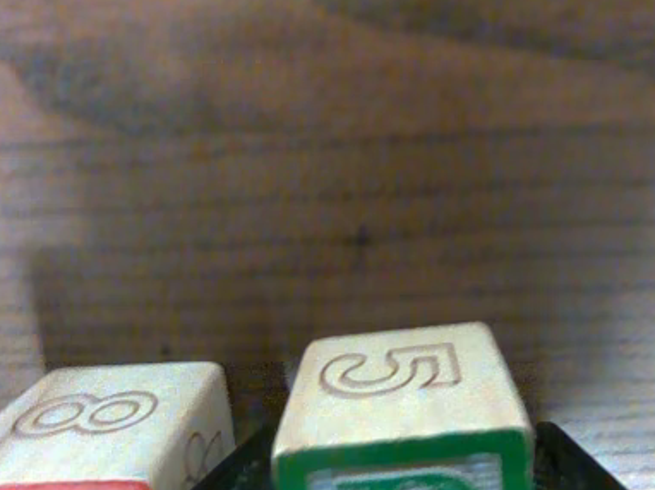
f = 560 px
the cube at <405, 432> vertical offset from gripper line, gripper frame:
1 inch up
